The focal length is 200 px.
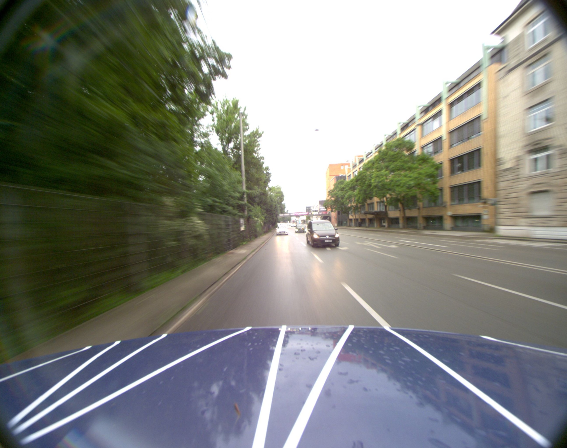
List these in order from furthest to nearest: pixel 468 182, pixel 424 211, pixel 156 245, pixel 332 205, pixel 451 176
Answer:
pixel 332 205 > pixel 424 211 > pixel 451 176 > pixel 468 182 > pixel 156 245

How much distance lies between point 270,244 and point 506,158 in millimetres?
21940

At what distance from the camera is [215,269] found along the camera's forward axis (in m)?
7.13

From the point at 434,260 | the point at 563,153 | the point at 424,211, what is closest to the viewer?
the point at 434,260

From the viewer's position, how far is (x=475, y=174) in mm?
25286

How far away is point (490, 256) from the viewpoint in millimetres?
8662

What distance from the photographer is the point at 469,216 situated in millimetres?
27478

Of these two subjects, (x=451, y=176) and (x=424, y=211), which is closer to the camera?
(x=451, y=176)

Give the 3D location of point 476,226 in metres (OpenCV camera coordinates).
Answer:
(25.50, -0.03, 26.51)

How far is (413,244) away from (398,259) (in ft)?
21.1

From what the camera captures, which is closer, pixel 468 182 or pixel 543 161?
pixel 543 161

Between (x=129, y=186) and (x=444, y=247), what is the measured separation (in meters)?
14.8

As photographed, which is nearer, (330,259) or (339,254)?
(330,259)

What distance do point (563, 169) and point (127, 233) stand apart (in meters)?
25.1

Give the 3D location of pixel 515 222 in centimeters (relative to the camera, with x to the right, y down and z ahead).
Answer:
(1959, -35, 1688)

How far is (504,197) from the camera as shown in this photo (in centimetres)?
1768

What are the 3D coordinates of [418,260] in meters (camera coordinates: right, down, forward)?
(5.51, 1.41, 8.23)

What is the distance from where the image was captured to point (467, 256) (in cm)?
854

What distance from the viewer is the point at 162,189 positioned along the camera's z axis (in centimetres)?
522

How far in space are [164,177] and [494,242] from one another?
19784 millimetres

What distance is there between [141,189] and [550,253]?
8.24 metres

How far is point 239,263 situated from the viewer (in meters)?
8.17

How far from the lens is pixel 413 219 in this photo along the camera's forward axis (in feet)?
130
